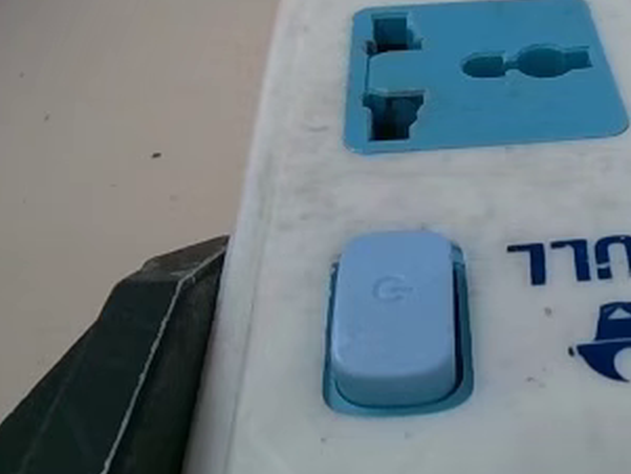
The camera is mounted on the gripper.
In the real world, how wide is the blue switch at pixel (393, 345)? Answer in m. 0.011 metres wide.
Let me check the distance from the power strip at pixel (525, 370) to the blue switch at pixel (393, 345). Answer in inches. It comes to 0.4 inches.
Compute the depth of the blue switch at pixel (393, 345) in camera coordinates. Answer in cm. The blue switch at pixel (393, 345) sits about 6.9 centimetres away.
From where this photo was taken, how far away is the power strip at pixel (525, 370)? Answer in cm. The camera is 7.0 centimetres from the power strip at pixel (525, 370).
